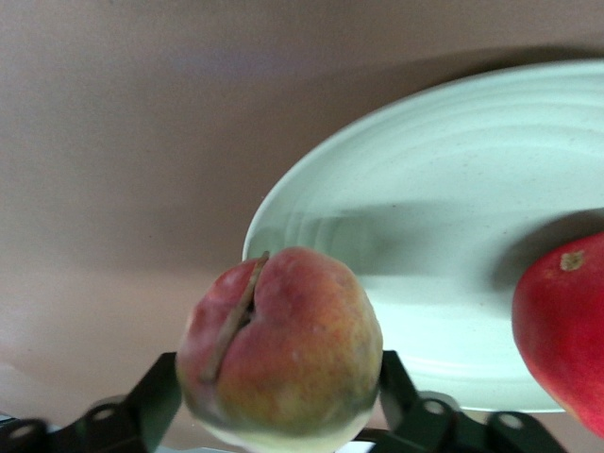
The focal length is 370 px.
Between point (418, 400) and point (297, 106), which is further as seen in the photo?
point (297, 106)

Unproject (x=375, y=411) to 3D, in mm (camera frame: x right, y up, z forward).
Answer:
(68, -176, 348)

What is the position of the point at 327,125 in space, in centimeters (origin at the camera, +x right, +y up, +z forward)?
(0.9, 4.0, 14.2)

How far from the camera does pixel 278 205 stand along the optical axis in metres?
0.156

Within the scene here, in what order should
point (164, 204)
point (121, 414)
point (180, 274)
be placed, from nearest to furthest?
1. point (121, 414)
2. point (164, 204)
3. point (180, 274)

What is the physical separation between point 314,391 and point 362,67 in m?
0.106

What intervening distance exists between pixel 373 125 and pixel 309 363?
0.081m

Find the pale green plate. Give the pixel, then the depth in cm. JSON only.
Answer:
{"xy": [453, 236], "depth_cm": 16.2}

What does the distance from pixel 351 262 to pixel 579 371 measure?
100 millimetres

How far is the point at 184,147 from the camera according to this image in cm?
16.3

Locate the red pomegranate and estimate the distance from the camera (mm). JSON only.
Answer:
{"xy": [566, 326], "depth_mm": 127}

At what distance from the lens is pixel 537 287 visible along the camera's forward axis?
0.468 feet

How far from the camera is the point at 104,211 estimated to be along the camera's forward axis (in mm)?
208

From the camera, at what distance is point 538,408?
0.225 meters

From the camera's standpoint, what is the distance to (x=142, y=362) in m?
0.375

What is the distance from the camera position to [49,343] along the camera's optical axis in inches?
15.20

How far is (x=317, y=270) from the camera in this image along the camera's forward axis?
0.131 m

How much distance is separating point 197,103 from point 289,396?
11.4 centimetres

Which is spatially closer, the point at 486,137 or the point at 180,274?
the point at 486,137
